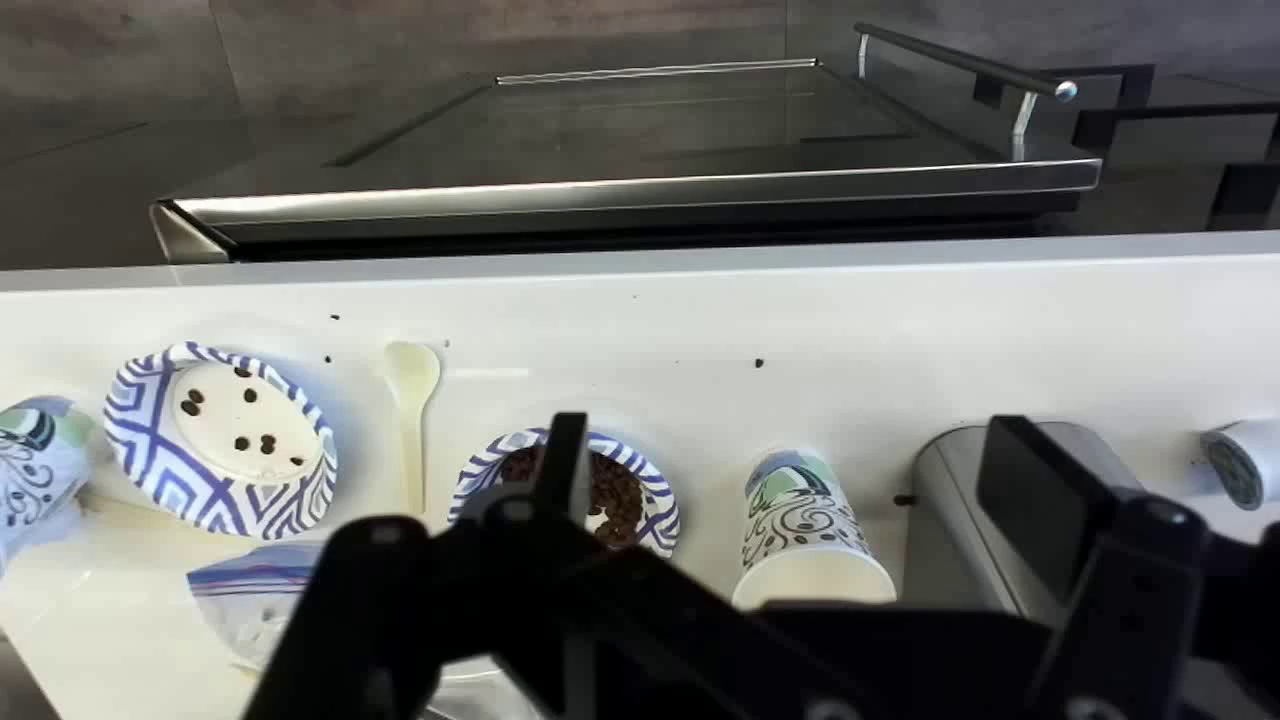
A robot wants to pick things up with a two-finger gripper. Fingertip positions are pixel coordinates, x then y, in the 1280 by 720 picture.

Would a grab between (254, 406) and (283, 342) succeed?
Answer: Yes

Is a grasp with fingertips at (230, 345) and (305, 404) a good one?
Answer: No

